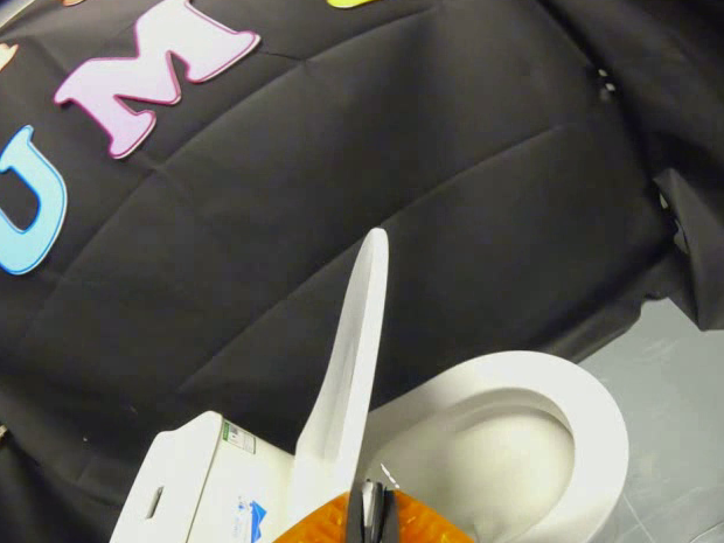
How far off is the black cloth wall at (339, 176) from whoever took this picture (cm)? Number only.
Answer: 67.2
Camera distance of the spot at pixel (204, 147) (cm)? Number only.
Answer: 62.5
Is the spot at pixel (111, 248) out past 29 cm from the camera?
Answer: Yes.
Tell me which of the spot at pixel (279, 482) and the spot at pixel (70, 213) is more distant from the lens.
Answer: spot at pixel (70, 213)
is the spot at pixel (661, 420) closer than 98 cm to the camera
Answer: Yes.
